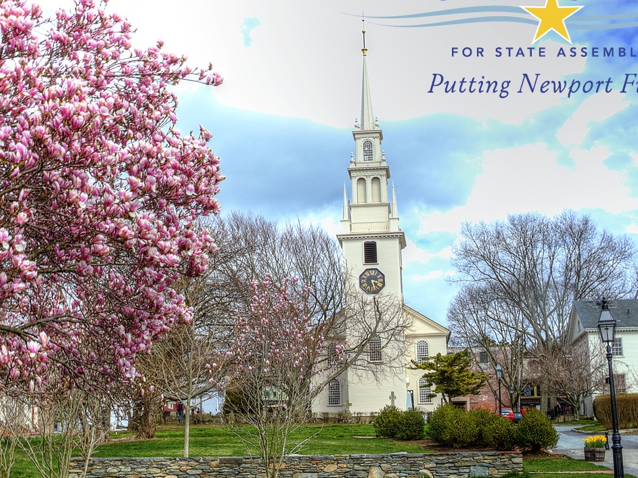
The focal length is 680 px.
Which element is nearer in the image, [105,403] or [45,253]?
[45,253]

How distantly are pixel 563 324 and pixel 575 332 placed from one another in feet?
14.1

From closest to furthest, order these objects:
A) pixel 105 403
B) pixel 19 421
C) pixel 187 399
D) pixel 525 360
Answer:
pixel 105 403, pixel 19 421, pixel 187 399, pixel 525 360

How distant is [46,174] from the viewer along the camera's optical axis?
543 cm

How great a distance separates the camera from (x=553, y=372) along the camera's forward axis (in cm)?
4399

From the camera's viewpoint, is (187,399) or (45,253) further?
(187,399)

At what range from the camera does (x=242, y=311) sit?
2579 cm

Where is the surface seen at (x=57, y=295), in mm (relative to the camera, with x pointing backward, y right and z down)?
(-6929, -2669, 574)

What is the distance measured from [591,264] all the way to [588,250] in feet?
3.51

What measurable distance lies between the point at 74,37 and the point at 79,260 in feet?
7.81

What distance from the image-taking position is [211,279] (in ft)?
101

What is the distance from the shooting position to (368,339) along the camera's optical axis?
34423 millimetres

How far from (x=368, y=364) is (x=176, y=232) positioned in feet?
124

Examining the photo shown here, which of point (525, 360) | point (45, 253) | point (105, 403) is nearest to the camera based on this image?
point (45, 253)

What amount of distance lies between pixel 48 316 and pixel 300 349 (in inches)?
630

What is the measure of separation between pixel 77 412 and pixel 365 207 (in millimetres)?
36865

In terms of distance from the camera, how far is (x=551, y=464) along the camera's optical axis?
17407 millimetres

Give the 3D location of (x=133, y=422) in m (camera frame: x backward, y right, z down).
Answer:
(-28.39, -7.78, 7.73)

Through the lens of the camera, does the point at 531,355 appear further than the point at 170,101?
Yes

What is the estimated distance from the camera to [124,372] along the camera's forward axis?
6677 mm

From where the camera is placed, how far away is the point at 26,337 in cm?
602

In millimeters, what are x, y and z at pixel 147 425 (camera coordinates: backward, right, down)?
(-27285, -6902, 7533)

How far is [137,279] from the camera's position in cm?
644
